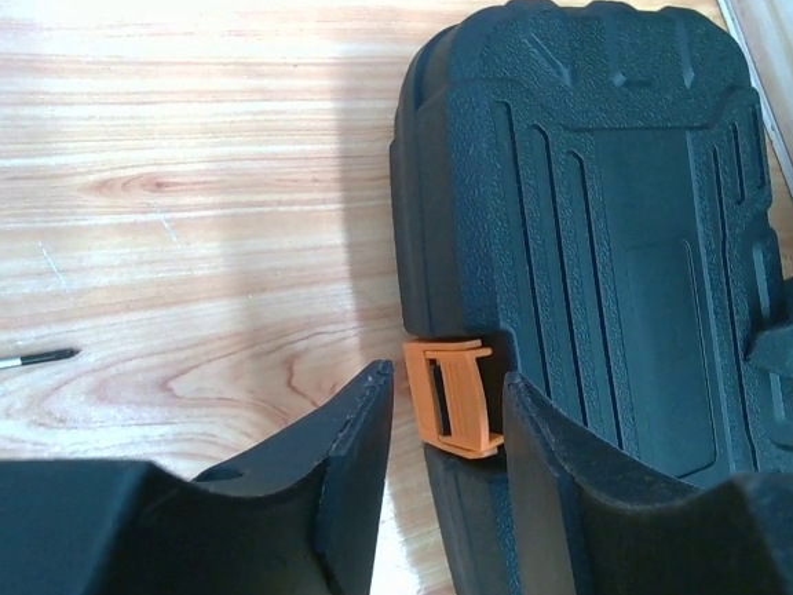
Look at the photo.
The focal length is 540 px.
The axial distance from the jaws to the tool case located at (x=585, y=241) is 0.045 m.
The lateral shift required before the jaws line up with the tool case is 0.043 m right.
Lining my fingers up with the thin screwdriver takes a sideways move of 0.121 m left.
